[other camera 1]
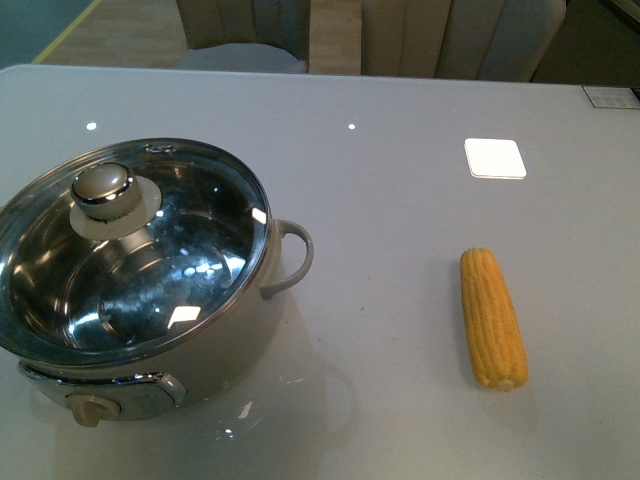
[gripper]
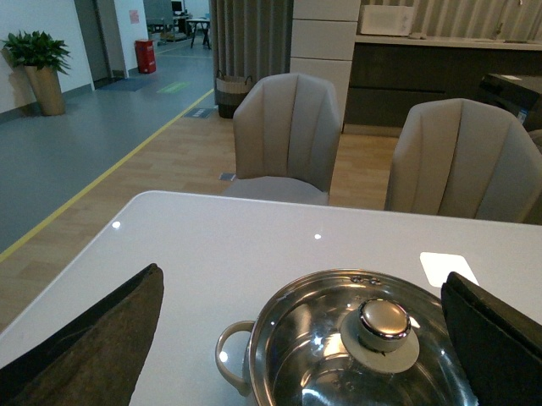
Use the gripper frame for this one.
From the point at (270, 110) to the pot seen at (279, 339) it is 1286mm.
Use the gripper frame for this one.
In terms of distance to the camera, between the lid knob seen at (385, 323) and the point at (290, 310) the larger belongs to the point at (290, 310).
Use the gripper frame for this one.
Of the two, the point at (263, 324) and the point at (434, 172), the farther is the point at (434, 172).
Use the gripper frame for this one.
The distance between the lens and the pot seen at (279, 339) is 363mm.
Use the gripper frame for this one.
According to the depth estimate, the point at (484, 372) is 82mm from the camera.
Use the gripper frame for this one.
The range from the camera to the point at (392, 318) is 287mm.
